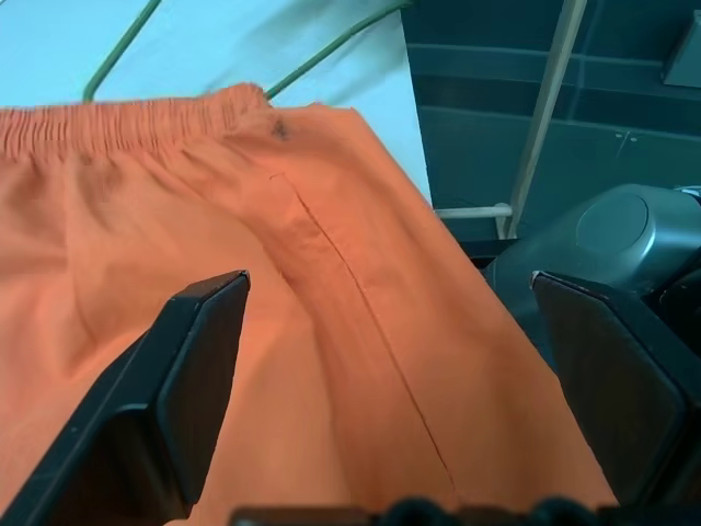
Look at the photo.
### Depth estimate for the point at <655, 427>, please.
6.5 centimeters from the camera.

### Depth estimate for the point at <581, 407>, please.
8.5 centimeters from the camera.

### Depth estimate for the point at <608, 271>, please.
29.9 centimeters from the camera.

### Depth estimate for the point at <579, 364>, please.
8.6 centimeters from the camera.

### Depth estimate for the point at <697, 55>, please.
92.3 centimeters from the camera.

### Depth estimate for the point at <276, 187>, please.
18.7 centimeters from the camera.

